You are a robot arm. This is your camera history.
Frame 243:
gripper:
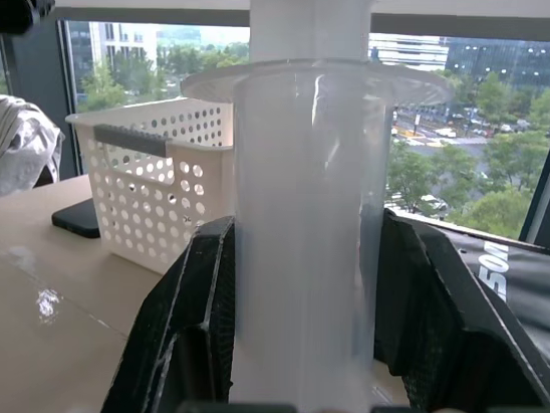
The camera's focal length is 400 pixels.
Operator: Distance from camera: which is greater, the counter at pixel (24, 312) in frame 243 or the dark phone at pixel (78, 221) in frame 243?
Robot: I'd go with the dark phone.
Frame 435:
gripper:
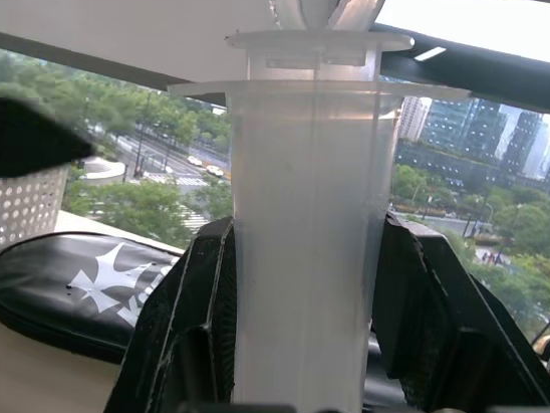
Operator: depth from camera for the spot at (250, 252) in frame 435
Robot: 9.0 cm from the camera.
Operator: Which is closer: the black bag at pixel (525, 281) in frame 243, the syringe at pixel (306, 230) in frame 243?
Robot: The syringe, by the look of it.
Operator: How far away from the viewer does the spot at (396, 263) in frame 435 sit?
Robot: Estimated at 8.3 cm.
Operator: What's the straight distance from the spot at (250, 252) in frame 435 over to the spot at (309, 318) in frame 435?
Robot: About 2.0 cm apart.
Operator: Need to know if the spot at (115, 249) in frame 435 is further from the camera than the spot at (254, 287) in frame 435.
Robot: yes
